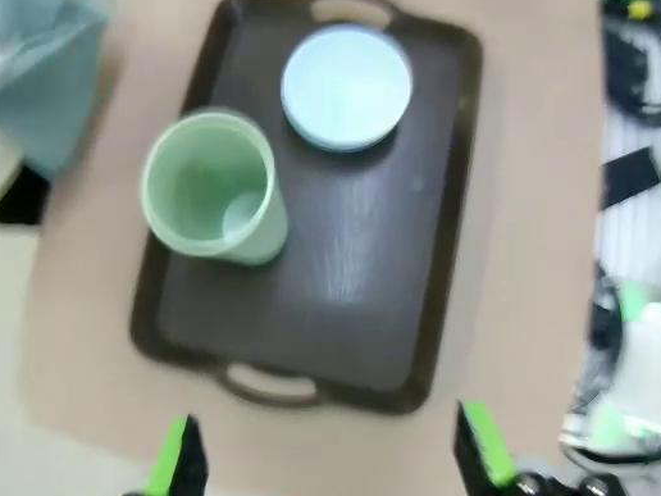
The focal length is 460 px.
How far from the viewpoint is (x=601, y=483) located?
0.084 m

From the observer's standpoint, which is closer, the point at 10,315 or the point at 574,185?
the point at 574,185

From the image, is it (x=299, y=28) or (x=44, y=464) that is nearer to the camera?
(x=299, y=28)

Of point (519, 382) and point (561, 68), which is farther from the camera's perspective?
point (561, 68)

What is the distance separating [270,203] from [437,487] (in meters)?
0.319

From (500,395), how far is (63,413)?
1.481 ft

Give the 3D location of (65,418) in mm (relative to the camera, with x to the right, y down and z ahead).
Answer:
(-280, 181, 418)

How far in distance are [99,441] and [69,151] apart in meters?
0.310

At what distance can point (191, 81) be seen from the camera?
1.438 ft

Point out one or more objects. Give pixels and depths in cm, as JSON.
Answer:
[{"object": "dark tray", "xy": [379, 248], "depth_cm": 43.5}]

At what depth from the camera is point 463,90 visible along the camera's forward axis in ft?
1.469

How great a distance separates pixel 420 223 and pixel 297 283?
0.424ft

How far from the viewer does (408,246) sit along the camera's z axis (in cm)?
43.5

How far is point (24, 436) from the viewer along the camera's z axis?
1285 mm

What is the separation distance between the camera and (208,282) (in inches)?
17.04

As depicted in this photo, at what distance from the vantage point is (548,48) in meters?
0.468

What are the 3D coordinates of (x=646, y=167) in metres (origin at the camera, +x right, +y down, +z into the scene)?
(0.478, -0.125, 0.585)

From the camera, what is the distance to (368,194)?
0.442 meters
